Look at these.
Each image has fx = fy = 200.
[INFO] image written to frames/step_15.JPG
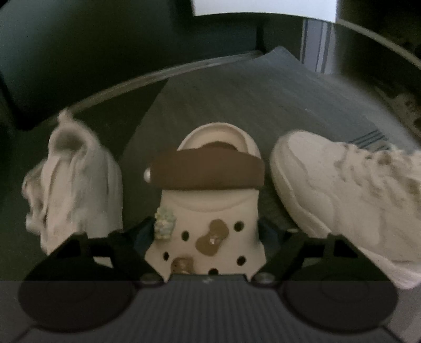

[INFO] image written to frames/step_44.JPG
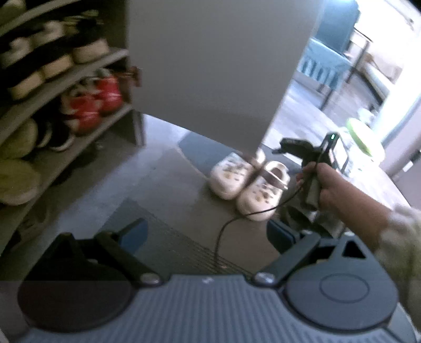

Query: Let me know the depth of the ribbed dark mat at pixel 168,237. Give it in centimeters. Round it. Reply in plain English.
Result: About 52 cm from the camera.
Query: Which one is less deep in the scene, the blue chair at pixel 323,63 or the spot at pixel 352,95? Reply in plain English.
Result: Closer: the blue chair at pixel 323,63
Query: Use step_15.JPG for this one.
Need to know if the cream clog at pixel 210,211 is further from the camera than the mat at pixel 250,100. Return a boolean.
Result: False
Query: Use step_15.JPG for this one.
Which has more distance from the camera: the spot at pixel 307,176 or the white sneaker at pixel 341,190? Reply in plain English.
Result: the spot at pixel 307,176
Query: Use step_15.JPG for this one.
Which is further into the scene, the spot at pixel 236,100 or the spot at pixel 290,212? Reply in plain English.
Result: That would be the spot at pixel 236,100.
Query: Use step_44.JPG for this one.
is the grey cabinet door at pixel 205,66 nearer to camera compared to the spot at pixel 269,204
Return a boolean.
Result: True
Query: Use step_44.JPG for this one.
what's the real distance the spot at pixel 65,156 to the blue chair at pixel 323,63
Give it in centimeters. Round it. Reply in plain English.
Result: 132 cm
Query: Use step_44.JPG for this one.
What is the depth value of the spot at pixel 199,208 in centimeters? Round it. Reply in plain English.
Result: Its depth is about 59 cm.
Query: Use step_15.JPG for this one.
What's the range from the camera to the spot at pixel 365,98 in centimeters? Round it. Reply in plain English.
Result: Estimated at 33 cm.
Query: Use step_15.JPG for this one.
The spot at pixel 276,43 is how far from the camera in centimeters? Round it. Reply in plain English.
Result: Roughly 46 cm.
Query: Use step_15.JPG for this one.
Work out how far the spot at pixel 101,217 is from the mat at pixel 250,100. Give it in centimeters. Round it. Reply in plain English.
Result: Just about 28 cm.
